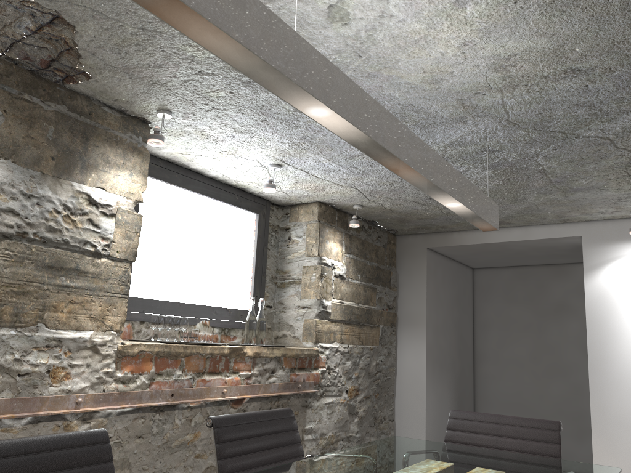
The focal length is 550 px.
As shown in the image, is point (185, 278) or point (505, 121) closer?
point (505, 121)

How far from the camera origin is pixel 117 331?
252 cm

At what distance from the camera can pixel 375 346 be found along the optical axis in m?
4.64

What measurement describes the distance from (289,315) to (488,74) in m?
2.43

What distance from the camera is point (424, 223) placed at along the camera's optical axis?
4.64 metres

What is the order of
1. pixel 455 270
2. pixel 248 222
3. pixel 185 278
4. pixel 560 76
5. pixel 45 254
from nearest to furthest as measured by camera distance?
pixel 560 76
pixel 45 254
pixel 185 278
pixel 248 222
pixel 455 270

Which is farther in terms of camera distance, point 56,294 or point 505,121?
point 505,121

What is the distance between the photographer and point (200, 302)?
3500mm

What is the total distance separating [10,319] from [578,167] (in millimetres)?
2935

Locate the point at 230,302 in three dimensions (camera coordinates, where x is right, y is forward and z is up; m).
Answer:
(-0.58, 3.73, -0.45)

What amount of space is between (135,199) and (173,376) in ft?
2.97

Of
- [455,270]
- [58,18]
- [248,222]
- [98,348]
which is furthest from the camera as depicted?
[455,270]

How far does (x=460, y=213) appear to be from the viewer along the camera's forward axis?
7.00 feet

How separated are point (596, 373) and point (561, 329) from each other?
4.88 ft

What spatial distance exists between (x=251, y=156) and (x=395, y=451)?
5.91 ft

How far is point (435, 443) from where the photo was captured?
2339mm

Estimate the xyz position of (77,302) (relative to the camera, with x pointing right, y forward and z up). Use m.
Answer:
(-1.02, 2.35, -0.28)

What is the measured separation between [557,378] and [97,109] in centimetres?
494

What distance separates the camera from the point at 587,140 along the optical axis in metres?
2.71

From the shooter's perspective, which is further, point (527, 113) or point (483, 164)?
point (483, 164)

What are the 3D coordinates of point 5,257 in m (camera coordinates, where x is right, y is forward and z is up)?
(-1.20, 2.11, -0.08)

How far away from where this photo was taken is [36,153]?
2.24 meters

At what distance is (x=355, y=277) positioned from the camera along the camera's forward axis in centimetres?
443
